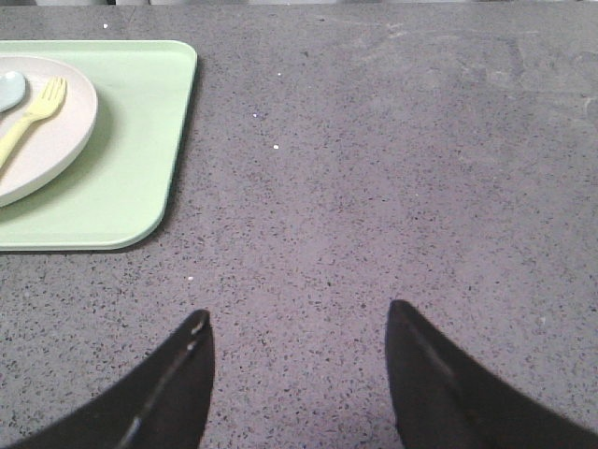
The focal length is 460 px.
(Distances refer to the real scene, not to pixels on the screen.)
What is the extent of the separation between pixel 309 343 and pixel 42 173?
0.754ft

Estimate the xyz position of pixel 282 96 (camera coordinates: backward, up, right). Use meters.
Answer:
(-0.447, 0.113, -0.013)

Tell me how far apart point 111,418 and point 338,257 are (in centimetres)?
26.3

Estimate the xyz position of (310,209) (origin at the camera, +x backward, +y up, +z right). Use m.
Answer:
(-0.354, 0.004, 0.011)

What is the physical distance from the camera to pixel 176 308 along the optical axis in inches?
11.80

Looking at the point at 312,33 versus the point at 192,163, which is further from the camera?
the point at 312,33

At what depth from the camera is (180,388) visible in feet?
0.273

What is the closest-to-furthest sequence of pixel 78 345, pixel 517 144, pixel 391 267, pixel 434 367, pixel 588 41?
pixel 434 367
pixel 78 345
pixel 391 267
pixel 517 144
pixel 588 41

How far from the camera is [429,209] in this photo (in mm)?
355

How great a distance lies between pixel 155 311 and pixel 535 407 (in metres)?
0.264

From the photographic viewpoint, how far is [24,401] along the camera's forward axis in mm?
262

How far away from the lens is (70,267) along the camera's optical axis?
1.048ft

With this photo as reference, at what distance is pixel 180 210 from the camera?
0.353 m

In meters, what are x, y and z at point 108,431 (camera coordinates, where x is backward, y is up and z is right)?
(-0.065, -0.031, -0.026)

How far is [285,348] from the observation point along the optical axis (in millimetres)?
282

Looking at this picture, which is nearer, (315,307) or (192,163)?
(315,307)

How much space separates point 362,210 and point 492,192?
0.106 metres

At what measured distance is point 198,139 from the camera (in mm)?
406

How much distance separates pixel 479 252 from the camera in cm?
32.9

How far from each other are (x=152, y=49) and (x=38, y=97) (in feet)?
0.406

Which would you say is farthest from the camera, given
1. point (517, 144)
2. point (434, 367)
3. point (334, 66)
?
point (334, 66)

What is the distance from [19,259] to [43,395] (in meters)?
0.105

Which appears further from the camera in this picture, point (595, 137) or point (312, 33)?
point (312, 33)
